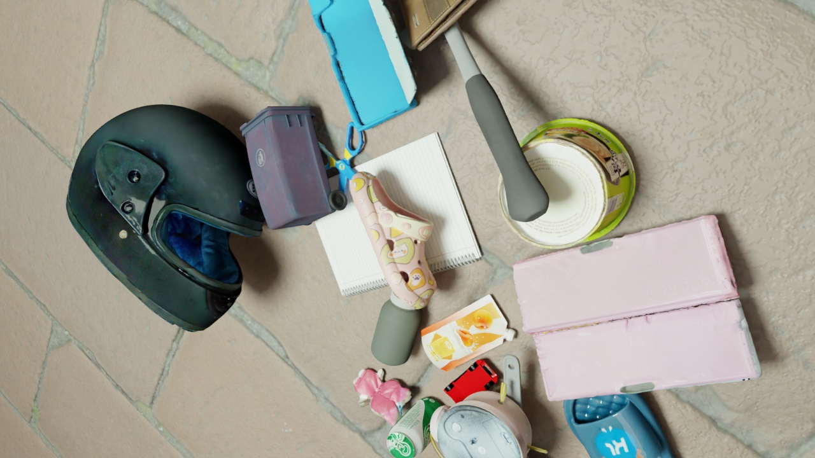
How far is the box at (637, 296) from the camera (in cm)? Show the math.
Edge pixels: (524, 329), (734, 277)
Physical size: about 24.1 cm
Size in the image = sqrt((734 - 524)^2 + (329 - 277)^2) = 216 px
Focal length: about 580 px
Distance = focal length * physical size / size in the image = 580 * 24.1 / 216 = 64.7 cm
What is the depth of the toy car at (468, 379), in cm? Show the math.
Edge pixels: (453, 401), (492, 367)
Physical size: about 7.1 cm
Size in the image = sqrt((492 - 453)^2 + (401 - 367)^2) = 52 px
Distance = focal length * physical size / size in the image = 580 * 7.1 / 52 = 79.2 cm
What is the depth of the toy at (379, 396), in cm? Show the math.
Edge pixels: (358, 372), (406, 403)
Physical size: about 8.8 cm
Size in the image = sqrt((406 - 358)^2 + (403 - 372)^2) = 57 px
Distance = focal length * physical size / size in the image = 580 * 8.8 / 57 = 89.5 cm
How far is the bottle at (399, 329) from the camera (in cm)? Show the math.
Edge pixels: (400, 301), (381, 362)
Physical size: about 9.2 cm
Size in the image = sqrt((400 - 381)^2 + (362 - 301)^2) = 64 px
Distance = focal length * physical size / size in the image = 580 * 9.2 / 64 = 83.4 cm
